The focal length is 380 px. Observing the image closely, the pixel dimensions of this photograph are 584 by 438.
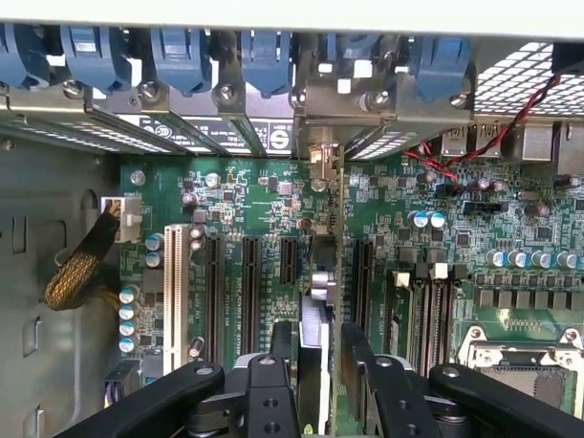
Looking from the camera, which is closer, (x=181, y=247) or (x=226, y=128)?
(x=226, y=128)

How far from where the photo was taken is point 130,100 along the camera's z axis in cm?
10.1

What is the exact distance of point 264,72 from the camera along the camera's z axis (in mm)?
86

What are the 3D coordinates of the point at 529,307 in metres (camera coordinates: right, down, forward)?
(0.133, 0.050, 0.209)

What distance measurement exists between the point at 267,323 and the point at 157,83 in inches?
5.92

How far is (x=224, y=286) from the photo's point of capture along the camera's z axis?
0.210 m

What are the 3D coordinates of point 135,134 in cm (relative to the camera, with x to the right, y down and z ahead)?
(-5.8, -3.1, 13.9)

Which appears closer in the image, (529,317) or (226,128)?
(226,128)

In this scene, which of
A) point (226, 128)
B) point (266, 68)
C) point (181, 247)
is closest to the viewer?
point (266, 68)

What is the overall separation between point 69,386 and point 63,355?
0.018 m

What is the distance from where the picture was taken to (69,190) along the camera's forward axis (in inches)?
6.81

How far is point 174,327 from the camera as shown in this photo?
0.663ft

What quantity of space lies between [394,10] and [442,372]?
0.089 meters

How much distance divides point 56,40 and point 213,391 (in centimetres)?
9.5

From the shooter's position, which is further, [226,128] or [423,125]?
[226,128]

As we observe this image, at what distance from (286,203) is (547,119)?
13.3 centimetres

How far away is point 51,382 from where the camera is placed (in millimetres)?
163

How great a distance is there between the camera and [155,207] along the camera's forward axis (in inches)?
8.22

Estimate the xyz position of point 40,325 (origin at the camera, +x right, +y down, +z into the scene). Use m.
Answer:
(-0.105, 0.045, 0.155)

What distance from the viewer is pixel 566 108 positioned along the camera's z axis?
0.528 ft

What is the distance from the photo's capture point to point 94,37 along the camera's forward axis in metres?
0.081

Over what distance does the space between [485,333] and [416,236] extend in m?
0.069

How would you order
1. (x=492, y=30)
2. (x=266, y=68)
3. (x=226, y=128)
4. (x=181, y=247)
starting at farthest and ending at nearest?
(x=181, y=247)
(x=226, y=128)
(x=266, y=68)
(x=492, y=30)
